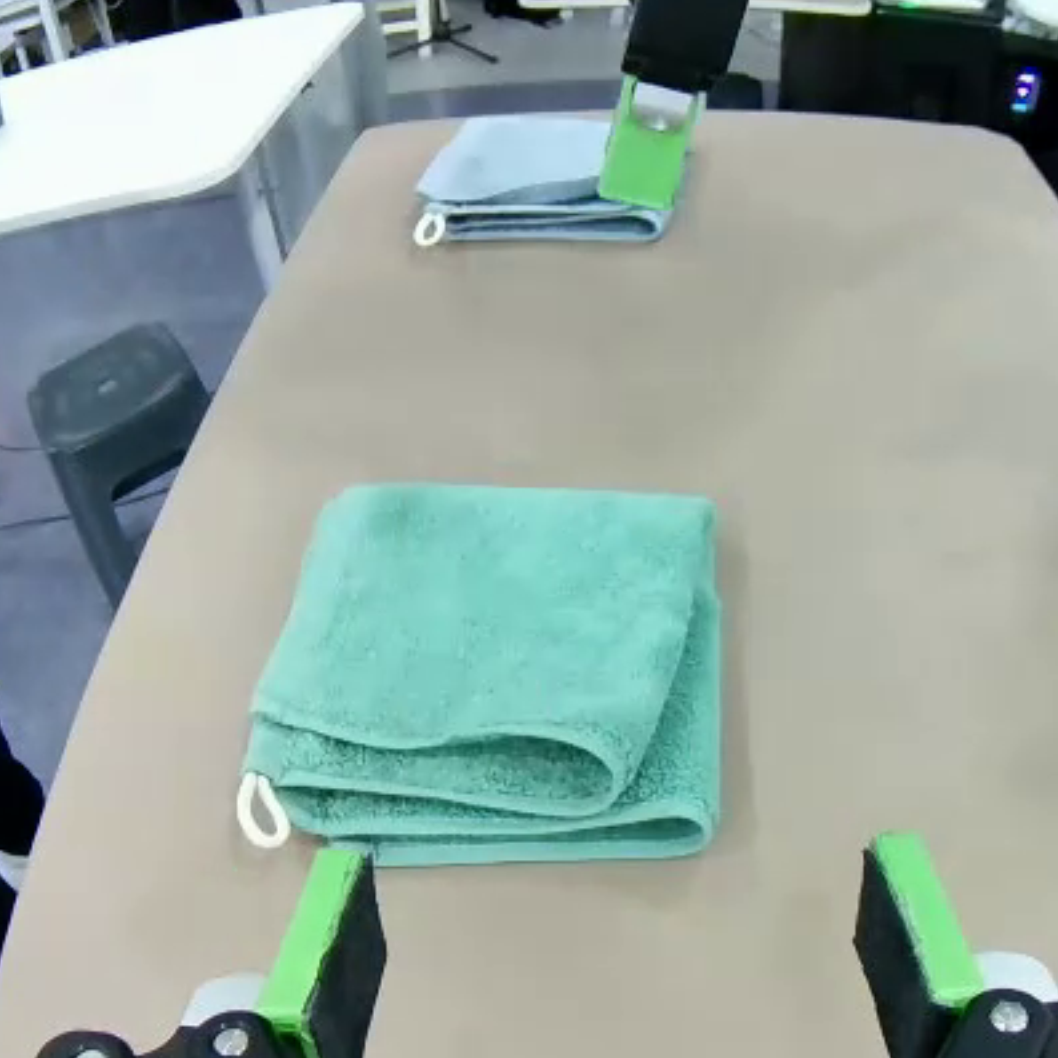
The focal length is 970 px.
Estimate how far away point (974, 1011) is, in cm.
9.6
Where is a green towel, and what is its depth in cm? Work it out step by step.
Position in the image: (494, 675)
Edges: (265, 675), (718, 675)
Size in pixels = 718 - 265 = 453 px
Actual size ≈ 19.1 cm
Distance = focal length × actual size / size in pixels = 970 × 19.1 / 453 = 40.9 cm
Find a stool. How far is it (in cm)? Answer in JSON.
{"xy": [121, 409], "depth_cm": 129.5}
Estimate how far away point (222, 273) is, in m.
2.33
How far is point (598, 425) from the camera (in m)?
0.51
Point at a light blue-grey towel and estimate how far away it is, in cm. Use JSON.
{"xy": [518, 174], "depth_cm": 66.0}
